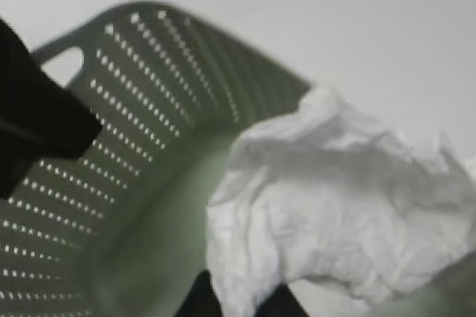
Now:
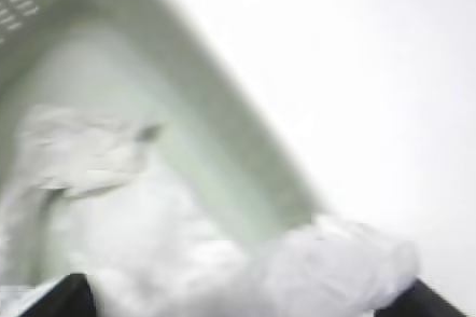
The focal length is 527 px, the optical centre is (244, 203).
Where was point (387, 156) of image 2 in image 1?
out of view
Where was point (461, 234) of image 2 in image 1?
out of view
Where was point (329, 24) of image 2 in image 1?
out of view
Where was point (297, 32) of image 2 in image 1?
out of view
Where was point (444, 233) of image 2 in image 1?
out of view
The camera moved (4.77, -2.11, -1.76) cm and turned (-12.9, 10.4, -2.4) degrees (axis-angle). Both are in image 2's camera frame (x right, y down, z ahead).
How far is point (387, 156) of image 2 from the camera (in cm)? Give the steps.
Match in image 1: out of view, so can't triangulate
Depth by eye ≈ 29.1 cm
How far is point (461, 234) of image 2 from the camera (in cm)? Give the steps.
Match in image 1: out of view, so can't triangulate
Depth by eye ≈ 28.4 cm
